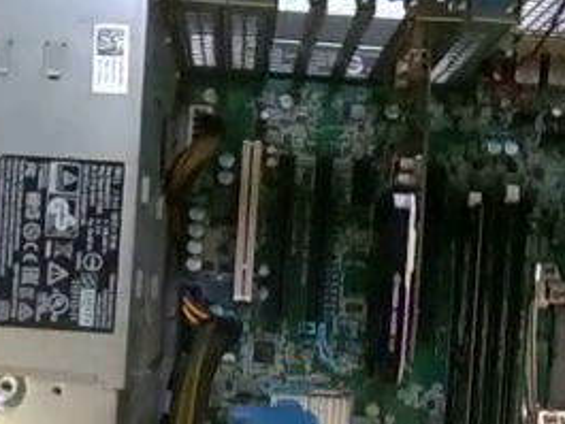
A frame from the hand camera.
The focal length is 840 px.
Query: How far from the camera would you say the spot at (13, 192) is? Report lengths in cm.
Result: The estimated depth of the spot at (13, 192) from the camera is 31.4 centimeters.
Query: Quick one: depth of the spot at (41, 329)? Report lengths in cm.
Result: The camera is separated from the spot at (41, 329) by 31.0 centimeters.
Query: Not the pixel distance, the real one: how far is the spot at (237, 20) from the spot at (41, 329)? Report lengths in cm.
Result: The spot at (237, 20) and the spot at (41, 329) are 16.6 centimeters apart.
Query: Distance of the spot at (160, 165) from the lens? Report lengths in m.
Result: The spot at (160, 165) has a depth from the camera of 0.392 meters.
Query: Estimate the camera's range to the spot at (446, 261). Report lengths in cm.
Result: Measured from the camera, the spot at (446, 261) is 46.9 centimeters away.
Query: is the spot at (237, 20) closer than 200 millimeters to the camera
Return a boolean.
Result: False
